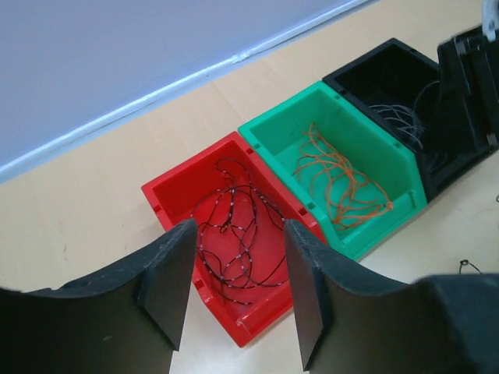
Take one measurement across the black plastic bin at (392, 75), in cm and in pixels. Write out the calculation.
Actual span ≈ 18.0 cm
Edges: (365, 54), (466, 171)
Span in pixels = √((466 - 365)² + (171 - 54)²) = 155 px
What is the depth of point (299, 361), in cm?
28.9
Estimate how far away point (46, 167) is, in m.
0.445
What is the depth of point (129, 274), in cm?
8.0
